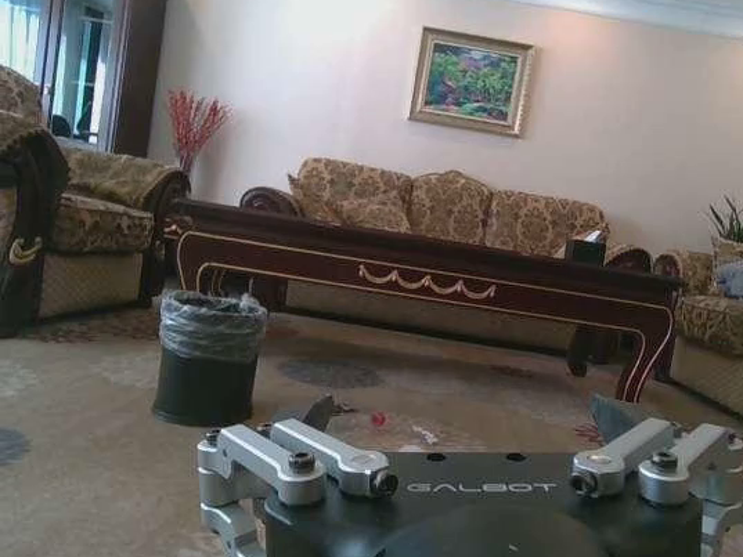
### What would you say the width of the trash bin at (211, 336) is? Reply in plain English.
Roughly 20.1 cm.

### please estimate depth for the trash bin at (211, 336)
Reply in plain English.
That's 119.2 cm.

